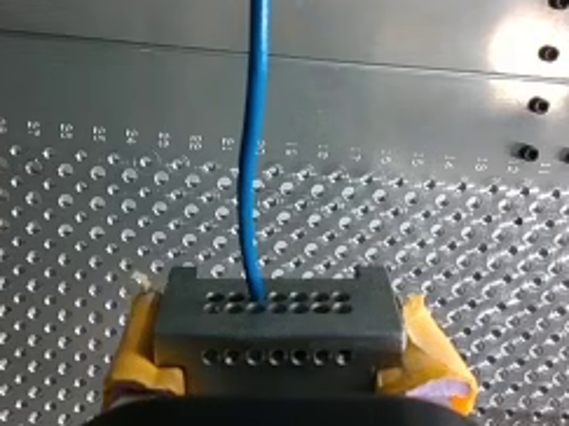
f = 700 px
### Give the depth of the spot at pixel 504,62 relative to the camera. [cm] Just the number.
42.9

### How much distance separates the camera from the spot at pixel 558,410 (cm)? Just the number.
50.2

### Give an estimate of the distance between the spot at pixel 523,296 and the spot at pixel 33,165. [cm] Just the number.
33.1

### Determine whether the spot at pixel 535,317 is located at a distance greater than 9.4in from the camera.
yes

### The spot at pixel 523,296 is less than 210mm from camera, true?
no

